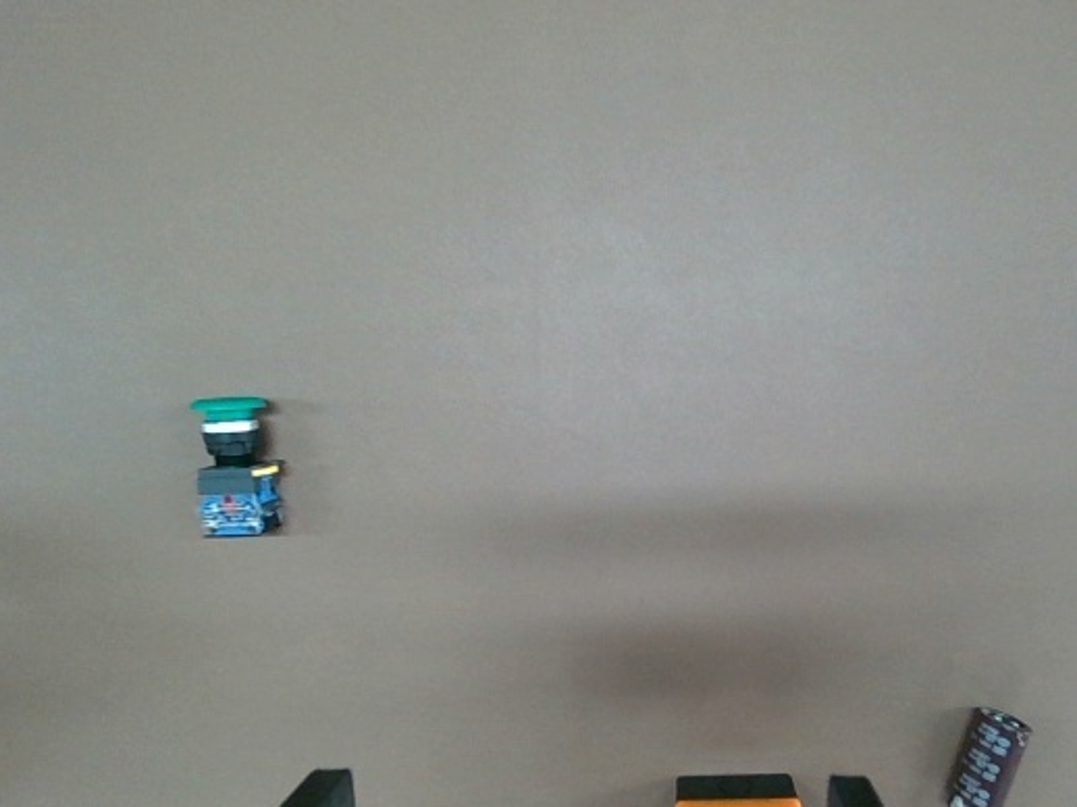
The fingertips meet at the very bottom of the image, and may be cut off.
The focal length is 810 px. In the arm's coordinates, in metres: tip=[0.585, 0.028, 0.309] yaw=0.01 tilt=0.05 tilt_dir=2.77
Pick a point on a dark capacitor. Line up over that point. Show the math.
Dark capacitor: pixel (994, 764)
Spot straight below the gripper: (653, 552)
Gap right in the image ≈ 0.196 m
Gap up in the image ≈ -0.124 m
Image right, in the arm's axes = (cos(yaw), sin(yaw)) = (cos(0.01), sin(0.01)) = (1.000, 0.010)
Image up, in the arm's axes = (-sin(yaw), cos(yaw)) = (-0.010, 1.000)
Move = gap right × image right + gap up × image up = 0.196 × (1.000, 0.010) + (-0.124) × (-0.010, 1.000) = (0.197, -0.122) m
Target = tip + move = (0.585, 0.028) + (0.197, -0.122) = (0.782, -0.094) m
Length of the move = √(0.197² + (-0.122)²) = 0.232 m
Lined up already (within 0.02 m)? 0.232 ≥ 0.02, so no
